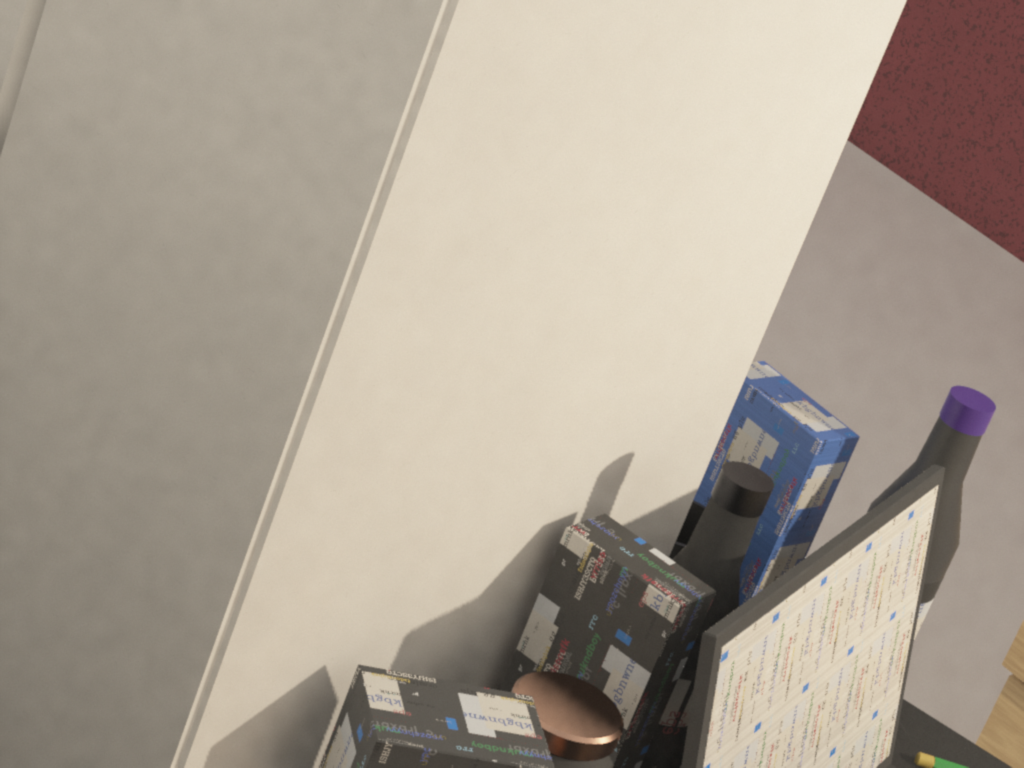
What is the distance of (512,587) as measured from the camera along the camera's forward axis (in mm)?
1669

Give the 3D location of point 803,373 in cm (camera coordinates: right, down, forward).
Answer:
(39.0, -1.4, 415.1)

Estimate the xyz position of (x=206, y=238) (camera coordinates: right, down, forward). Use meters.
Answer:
(-0.136, -0.065, 1.383)

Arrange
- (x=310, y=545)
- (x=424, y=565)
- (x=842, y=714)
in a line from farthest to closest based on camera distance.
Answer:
1. (x=842, y=714)
2. (x=424, y=565)
3. (x=310, y=545)

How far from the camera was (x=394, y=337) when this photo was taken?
140.4 centimetres

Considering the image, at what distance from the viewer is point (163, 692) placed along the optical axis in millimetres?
1453

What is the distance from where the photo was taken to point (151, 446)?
4.680ft

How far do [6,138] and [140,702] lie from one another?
0.892 ft

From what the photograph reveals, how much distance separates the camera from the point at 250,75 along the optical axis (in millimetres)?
1351

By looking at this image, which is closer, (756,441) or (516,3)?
(516,3)

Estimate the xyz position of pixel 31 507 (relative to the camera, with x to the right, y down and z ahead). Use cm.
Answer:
(-22.9, 5.9, 147.7)

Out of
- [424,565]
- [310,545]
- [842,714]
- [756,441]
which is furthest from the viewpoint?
[756,441]

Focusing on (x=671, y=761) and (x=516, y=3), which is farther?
(x=671, y=761)

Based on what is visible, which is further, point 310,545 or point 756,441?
point 756,441

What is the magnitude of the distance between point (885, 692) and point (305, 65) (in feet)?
2.270

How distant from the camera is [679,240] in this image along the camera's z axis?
160.4 centimetres

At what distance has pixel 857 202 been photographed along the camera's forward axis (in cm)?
478.5

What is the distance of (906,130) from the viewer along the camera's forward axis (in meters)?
4.933

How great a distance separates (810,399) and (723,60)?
0.449 m

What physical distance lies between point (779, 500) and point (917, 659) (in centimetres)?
168.7

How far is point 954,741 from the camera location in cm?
198.8

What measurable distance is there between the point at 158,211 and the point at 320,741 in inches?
12.60

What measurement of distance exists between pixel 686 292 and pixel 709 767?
0.251m
